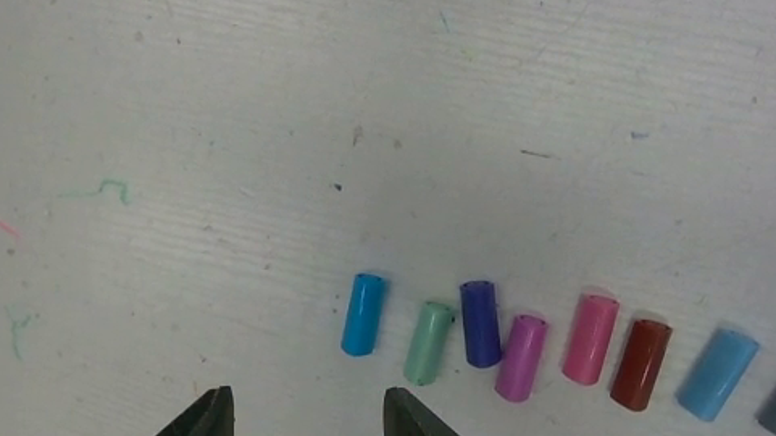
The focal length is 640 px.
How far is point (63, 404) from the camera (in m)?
0.303
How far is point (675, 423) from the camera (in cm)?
22.5
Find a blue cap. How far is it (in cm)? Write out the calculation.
Location: (728, 354)
Endpoints: (691, 413), (740, 333)
Size in pixels = √((740 - 691)² + (413 - 333)²) = 94 px
Actual size ≈ 3.1 cm
Distance = focal length · actual size / size in pixels = 640 · 3.1 / 94 = 21.1 cm
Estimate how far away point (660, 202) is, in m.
0.210
